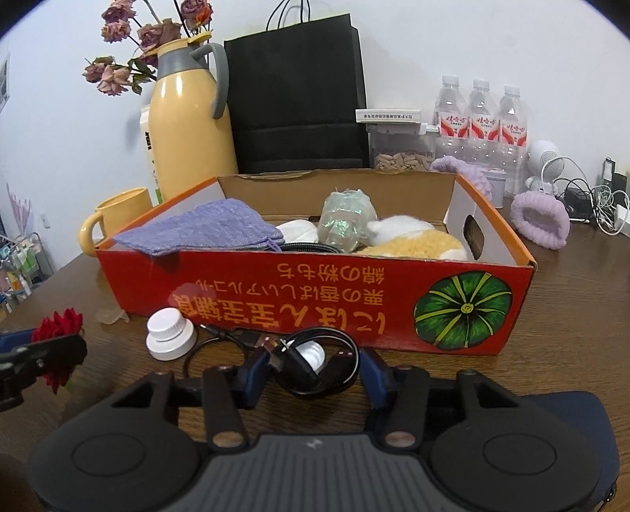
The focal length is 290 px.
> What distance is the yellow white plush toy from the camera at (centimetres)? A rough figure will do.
Approximately 23 centimeters
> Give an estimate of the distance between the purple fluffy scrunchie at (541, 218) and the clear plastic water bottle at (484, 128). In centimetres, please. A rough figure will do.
Approximately 24 centimeters
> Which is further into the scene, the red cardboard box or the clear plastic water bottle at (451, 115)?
The clear plastic water bottle
